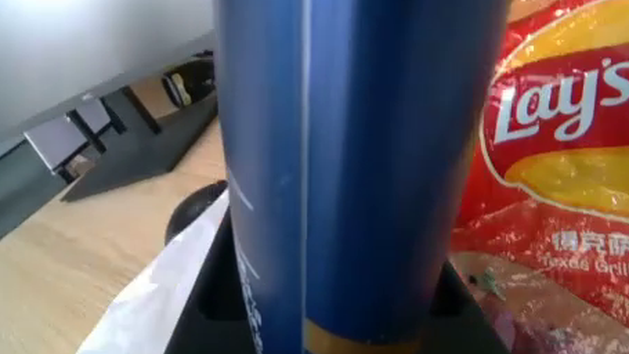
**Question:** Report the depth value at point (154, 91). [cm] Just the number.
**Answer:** 72.5

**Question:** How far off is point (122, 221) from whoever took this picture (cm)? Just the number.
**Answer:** 48.6

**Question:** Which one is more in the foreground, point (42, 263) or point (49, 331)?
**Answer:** point (49, 331)

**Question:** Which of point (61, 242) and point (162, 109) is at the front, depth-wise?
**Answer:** point (61, 242)

